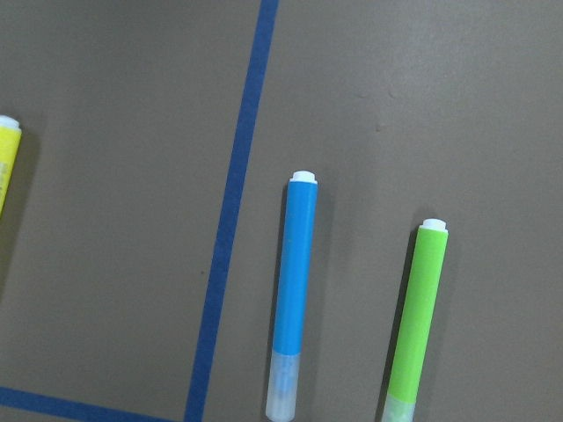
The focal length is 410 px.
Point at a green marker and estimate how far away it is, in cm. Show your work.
Location: (425, 270)
Opposite edges: (401, 318), (430, 324)
Apparent size = √((430 - 401)² + (324 - 318)²) = 30 px
True size ≈ 1.5 cm
Depth = focal length · true size / apparent size = 410 · 1.5 / 30 = 20.5 cm
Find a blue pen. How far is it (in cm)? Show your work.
Location: (302, 188)
Opposite edges: (278, 295), (306, 297)
Apparent size = √((306 - 278)² + (297 - 295)²) = 28 px
True size ≈ 1.5 cm
Depth = focal length · true size / apparent size = 410 · 1.5 / 28 = 22.0 cm
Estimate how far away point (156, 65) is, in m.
0.23
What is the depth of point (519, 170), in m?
0.23
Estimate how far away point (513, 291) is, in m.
0.23
